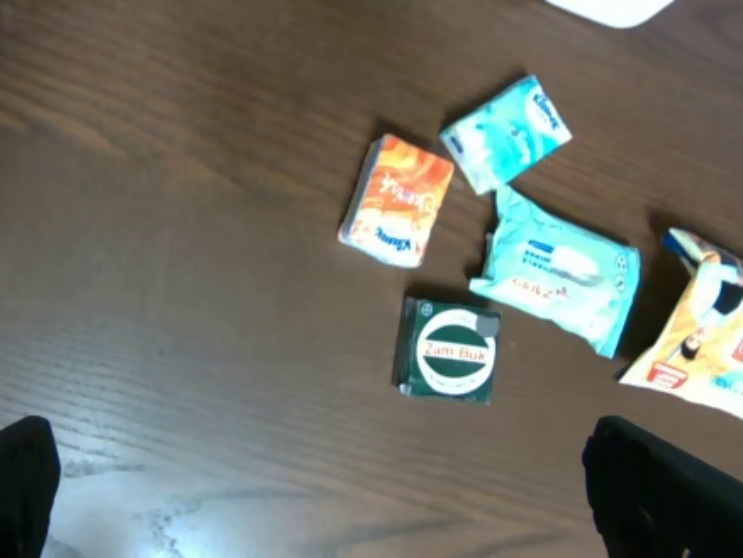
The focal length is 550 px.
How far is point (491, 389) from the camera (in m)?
0.366
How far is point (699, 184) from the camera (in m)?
0.438
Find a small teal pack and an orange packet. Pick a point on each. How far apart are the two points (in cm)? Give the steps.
Small teal pack: pixel (499, 141), depth ≈ 36.7 cm
Orange packet: pixel (385, 229), depth ≈ 34.9 cm
Offset across the image ≈ 9.8 cm
Depth offset = 36.7 - 34.9 = 1.8 cm
Straight-line distance = √(offset across the image² + depth offset²) = √(9.8² + 1.8²) = 10.0 cm
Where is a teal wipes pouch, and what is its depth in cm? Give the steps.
Pixel: (562, 272)
Opposite edges: (489, 239), (630, 307)
Span in pixels = √((630 - 489)² + (307 - 239)²) = 157 px
True span ≈ 11.2 cm
Depth = focal length × true span / span in pixels = 550 × 11.2 / 157 = 39.2 cm
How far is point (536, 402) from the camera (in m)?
0.401
